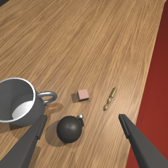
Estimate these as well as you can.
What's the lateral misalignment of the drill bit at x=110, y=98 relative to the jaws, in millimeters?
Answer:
Right 79 millimeters.
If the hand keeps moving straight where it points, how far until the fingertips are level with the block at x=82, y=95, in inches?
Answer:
5.5 inches.
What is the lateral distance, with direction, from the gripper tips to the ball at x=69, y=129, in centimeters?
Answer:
Left 2.6 centimeters.
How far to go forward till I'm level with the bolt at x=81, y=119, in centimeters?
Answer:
10.3 centimeters.
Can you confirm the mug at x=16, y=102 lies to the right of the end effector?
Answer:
No.
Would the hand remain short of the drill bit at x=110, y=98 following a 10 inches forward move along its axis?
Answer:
No.
